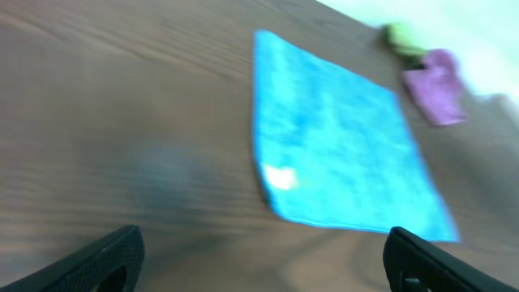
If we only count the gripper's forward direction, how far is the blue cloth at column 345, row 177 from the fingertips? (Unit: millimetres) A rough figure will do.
208 mm.

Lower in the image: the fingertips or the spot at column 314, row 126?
The fingertips.

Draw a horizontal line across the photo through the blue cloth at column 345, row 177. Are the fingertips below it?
Yes.

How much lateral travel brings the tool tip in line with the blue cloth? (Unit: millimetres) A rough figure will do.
Right: 105 mm.

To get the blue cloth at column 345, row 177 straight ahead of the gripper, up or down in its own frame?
Down.

